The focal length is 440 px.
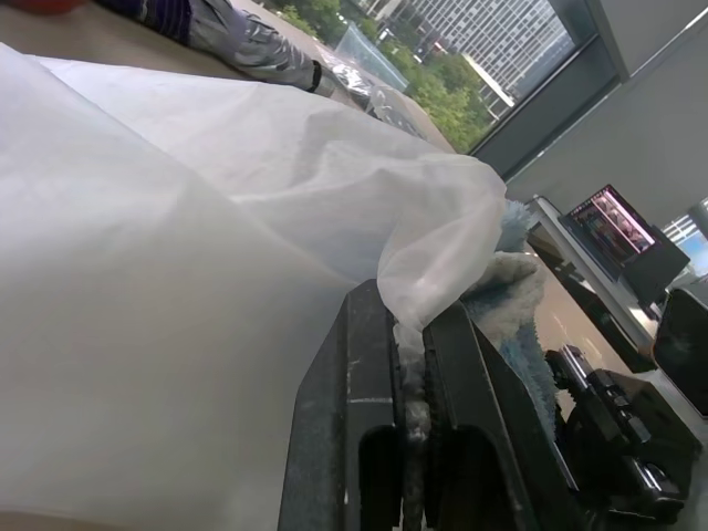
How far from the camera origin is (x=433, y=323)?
7.1 cm

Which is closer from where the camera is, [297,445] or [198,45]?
[297,445]

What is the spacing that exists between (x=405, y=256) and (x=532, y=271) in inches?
1.50

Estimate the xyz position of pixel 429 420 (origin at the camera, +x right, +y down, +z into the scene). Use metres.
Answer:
(0.011, 0.022, 0.061)

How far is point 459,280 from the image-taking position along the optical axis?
0.247 feet

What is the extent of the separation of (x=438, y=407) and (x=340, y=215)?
2.06 inches

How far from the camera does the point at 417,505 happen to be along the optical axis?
6.2 centimetres

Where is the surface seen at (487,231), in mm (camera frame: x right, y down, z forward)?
(25, -7, 82)

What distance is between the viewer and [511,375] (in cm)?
6.6

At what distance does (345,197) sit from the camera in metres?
0.100

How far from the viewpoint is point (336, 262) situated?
99 millimetres

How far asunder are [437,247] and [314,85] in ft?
1.434

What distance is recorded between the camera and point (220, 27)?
0.379 m

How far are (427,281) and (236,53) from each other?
398 millimetres

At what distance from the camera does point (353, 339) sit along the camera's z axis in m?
0.069

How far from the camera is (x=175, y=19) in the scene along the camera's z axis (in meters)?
0.354

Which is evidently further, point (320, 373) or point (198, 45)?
point (198, 45)

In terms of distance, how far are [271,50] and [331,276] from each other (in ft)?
1.263

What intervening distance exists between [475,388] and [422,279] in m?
0.022

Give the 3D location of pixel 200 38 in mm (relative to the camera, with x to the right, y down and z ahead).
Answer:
(-135, -200, 376)
